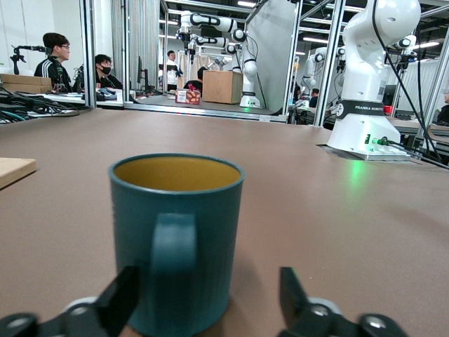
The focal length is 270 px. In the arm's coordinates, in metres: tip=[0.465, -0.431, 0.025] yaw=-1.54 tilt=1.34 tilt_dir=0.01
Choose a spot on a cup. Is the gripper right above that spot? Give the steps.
Cup: pixel (177, 200)
Where the gripper would land: (206, 318)
Gap right in the picture ≈ -0.018 m
Gap up in the picture ≈ -0.018 m, after correcting for the viewing angle (in raw pixels, the point is above the landing spot)
Picture right, in the arm's axes = (cos(yaw), sin(yaw)) = (cos(-1.54), sin(-1.54)) = (0.031, -1.000)
Picture up, in the arm's axes = (-sin(yaw), cos(yaw)) = (1.000, 0.031)
Move = gap right × picture right + gap up × picture up = -0.018 × (0.031, -1.000) + (-0.018) × (1.000, 0.031) = (-0.019, 0.017) m
Goal = tip + move = (0.465, -0.431) + (-0.019, 0.017) = (0.446, -0.414) m
Length of the move = √((-0.019)² + 0.017²) = 0.025 m
Lined up (within 0.02 m)? 0.025 ≥ 0.02, so no
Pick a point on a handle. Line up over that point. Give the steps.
Handle: pixel (173, 250)
Where the gripper would land: (206, 318)
Gap right in the picture ≈ -0.015 m
Gap up in the picture ≈ -0.037 m, after correcting for the viewing angle (in raw pixels, the point is above the landing spot)
Picture right, in the arm's axes = (cos(yaw), sin(yaw)) = (cos(-1.54), sin(-1.54)) = (0.031, -1.000)
Picture up, in the arm's axes = (-sin(yaw), cos(yaw)) = (1.000, 0.031)
Move = gap right × picture right + gap up × picture up = -0.015 × (0.031, -1.000) + (-0.037) × (1.000, 0.031) = (-0.037, 0.014) m
Goal = tip + move = (0.465, -0.431) + (-0.037, 0.014) = (0.428, -0.417) m
Length of the move = √((-0.037)² + 0.014²) = 0.040 m
Lined up before moving (within 0.02 m)? 0.040 ≥ 0.02, so no
